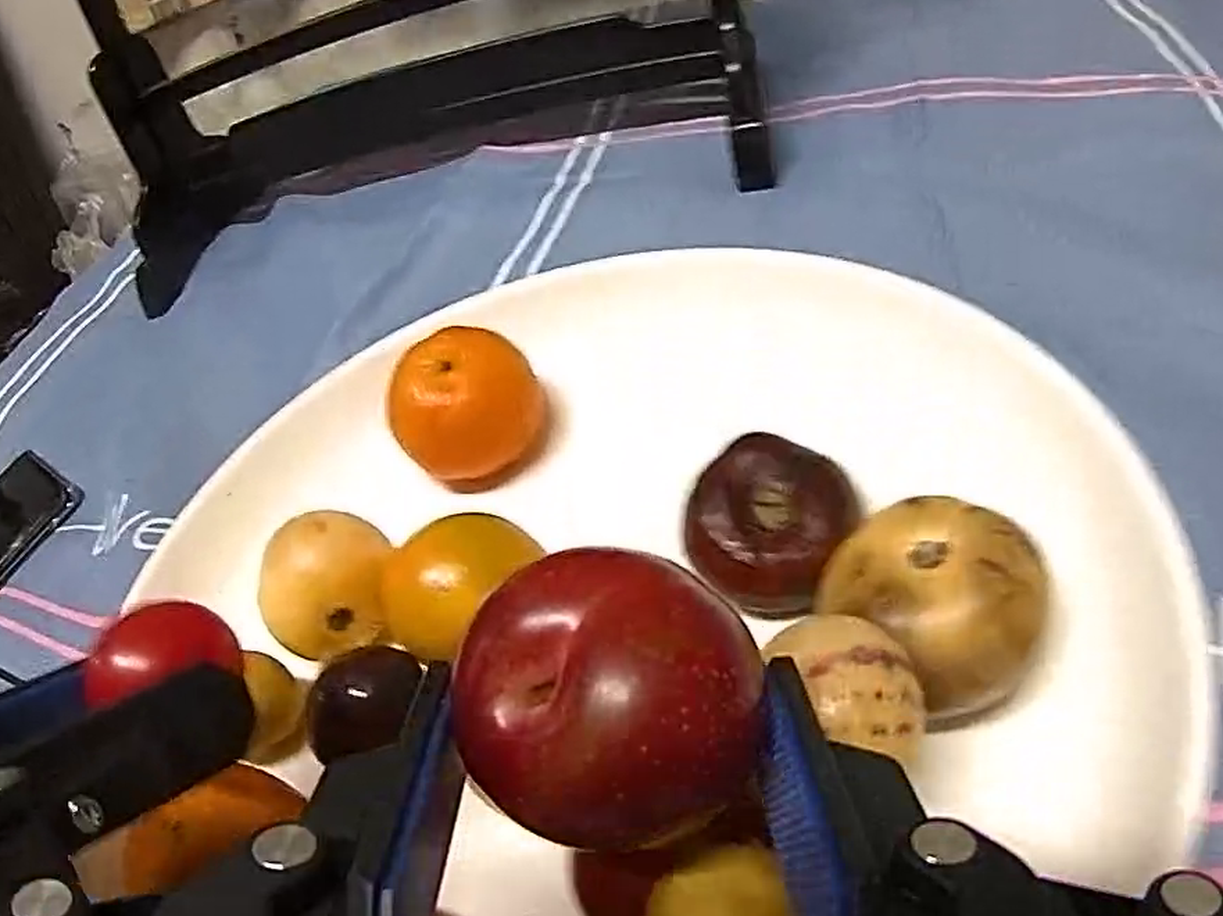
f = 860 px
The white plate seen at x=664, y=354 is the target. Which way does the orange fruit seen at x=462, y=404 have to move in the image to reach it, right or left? Right.
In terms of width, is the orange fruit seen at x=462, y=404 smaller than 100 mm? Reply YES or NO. YES.
